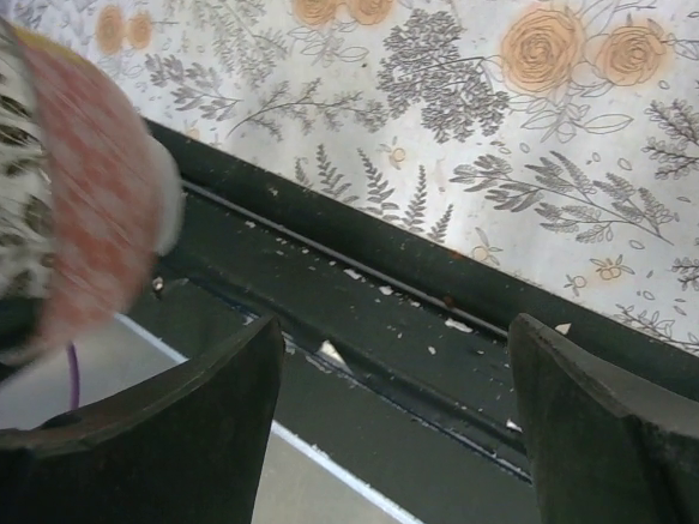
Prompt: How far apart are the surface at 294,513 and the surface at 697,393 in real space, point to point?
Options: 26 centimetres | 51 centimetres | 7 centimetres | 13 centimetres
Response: 26 centimetres

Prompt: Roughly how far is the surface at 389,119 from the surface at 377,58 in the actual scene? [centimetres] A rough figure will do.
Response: 4 centimetres

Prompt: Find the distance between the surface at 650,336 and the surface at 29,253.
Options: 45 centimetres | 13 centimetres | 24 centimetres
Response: 24 centimetres

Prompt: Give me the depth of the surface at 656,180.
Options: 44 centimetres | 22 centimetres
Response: 22 centimetres

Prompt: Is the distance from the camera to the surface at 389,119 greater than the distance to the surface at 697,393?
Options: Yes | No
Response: Yes

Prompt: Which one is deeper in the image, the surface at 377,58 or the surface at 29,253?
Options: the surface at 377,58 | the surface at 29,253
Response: the surface at 377,58

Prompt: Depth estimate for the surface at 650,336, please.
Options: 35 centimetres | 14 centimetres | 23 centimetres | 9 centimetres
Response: 23 centimetres

